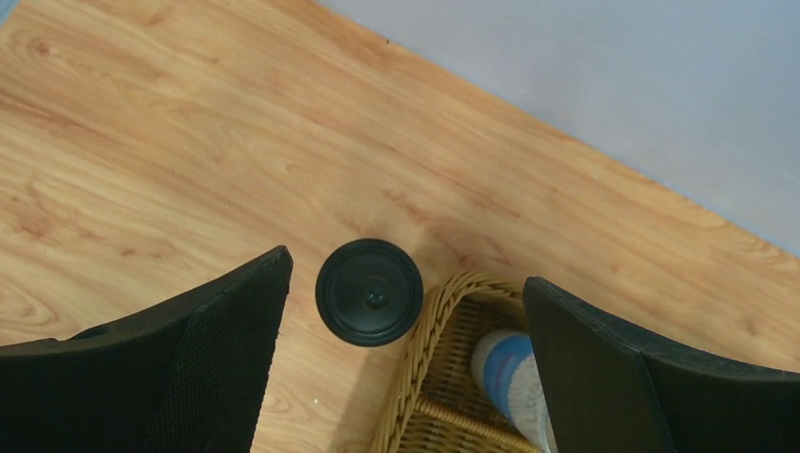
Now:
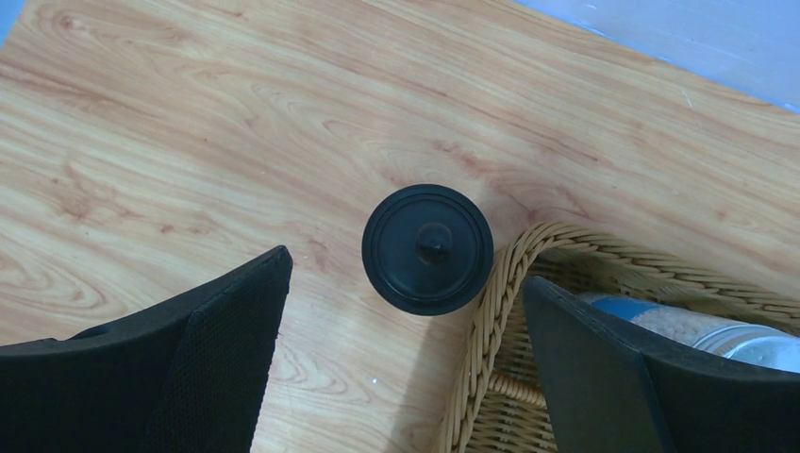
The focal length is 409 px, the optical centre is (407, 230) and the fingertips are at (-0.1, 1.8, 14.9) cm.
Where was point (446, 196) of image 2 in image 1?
[387, 249]
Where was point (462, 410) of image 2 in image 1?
[392, 427]
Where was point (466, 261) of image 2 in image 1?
[400, 304]
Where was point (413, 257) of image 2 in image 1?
[357, 300]
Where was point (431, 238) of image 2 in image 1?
[372, 288]
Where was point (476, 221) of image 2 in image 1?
[411, 271]
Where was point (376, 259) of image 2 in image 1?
[327, 295]
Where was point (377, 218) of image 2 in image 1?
[331, 262]
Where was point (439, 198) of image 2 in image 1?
[381, 251]
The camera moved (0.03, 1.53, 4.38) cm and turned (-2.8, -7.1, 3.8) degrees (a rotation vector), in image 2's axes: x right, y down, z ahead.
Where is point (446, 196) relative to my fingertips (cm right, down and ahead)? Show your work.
In image 1: (387, 249)
Lens distortion: small
Corrected for the turn = (387, 249) rotated by (2.8, 7.1, -3.8) degrees = (438, 229)
Parallax in y = 229 − 196 = 33 px
Pixels from centre = 229 − 230 = -1 px
Depth = (focal length × move down − pixels from centre × move ahead) / parallax = (409 × 1.53 − (-1) × 4.38) / 33 = (625.77 − (-4.38)) / 33 = 630.15 / 33 = 19.1 cm
Right of the camera = (x − centre x) × depth / focal length = (446 − 407) × 19.1 / 409 = 1.8 cm
Down from the camera = (y − centre y) × depth / focal length = (196 − 230) × 19.1 / 409 = -1.6 cm
From the fingertips = (right, down, depth) − fingertips = (1.8, -1.6, 19.1) − (-0.1, 1.8, 14.9) = (1.9, -3.4, 4.2) cm
If I closed now, would that point be between the fingertips? no
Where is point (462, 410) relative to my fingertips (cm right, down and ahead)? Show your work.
In image 1: (392, 427)
Lens distortion: small
Corrected for the turn = (392, 427) rotated by (2.8, 7.1, -3.8) degrees = (455, 403)
Parallax in x = 455 − 462 = -7 px, too small to triangulate
Depth ≈ 22.6 cm
Right of the camera = (x − centre x) × depth / focal length = (462 − 407) × 22.6 / 409 = 3.0 cm
Down from the camera = (y − centre y) × depth / focal length = (410 − 230) × 22.6 / 409 = 9.9 cm
From the fingertips = (right, down, depth) − fingertips = (3.0, 9.9, 22.6) − (-0.1, 1.8, 14.9) = (3.1, 8.1, 7.7) cm
If I closed now, would that point be between the fingertips? no
